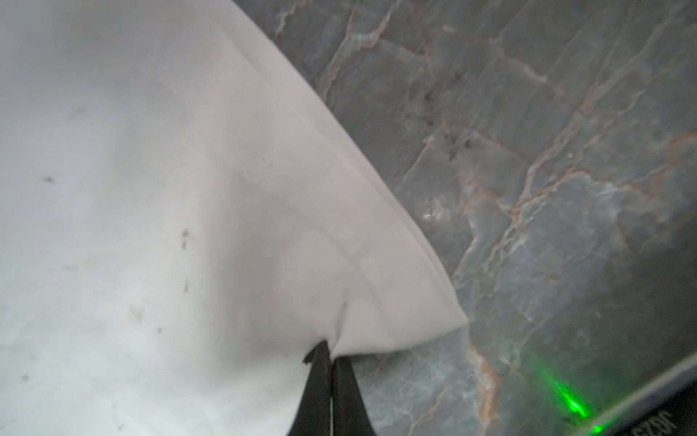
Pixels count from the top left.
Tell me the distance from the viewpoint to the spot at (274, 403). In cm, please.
The estimated depth of the spot at (274, 403) from the camera is 9.7 cm.
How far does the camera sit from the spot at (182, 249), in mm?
The range from the camera to the spot at (182, 249) is 81 mm.
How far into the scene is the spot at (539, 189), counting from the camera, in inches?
Relative to the camera, the spot at (539, 189) sits at a depth of 3.4 in.
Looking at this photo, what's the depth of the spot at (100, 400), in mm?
In this image, the depth of the spot at (100, 400) is roughly 88 mm.
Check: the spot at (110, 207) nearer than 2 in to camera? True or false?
false
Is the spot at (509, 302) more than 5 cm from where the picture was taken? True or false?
true
